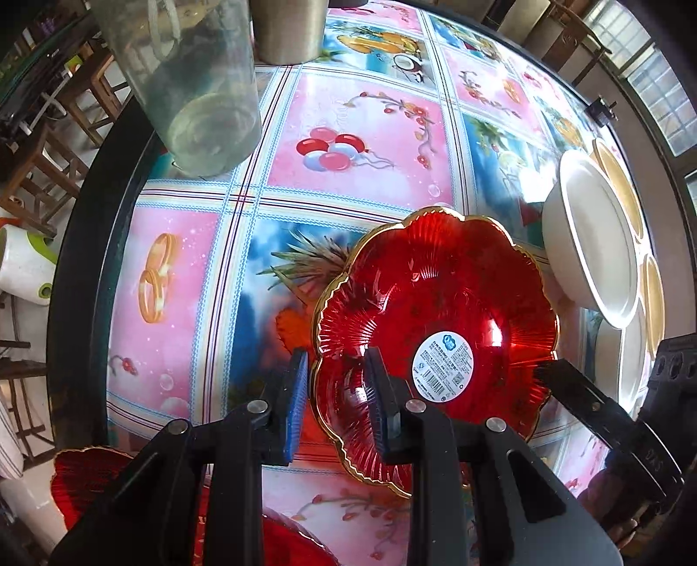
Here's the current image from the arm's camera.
viewer distance to the worktop near 357,126 = 16.8 centimeters.
round white label visible = 1.
point 469,388 depth from viewpoint = 14.3 centimeters.
scalloped plate in view = 1.
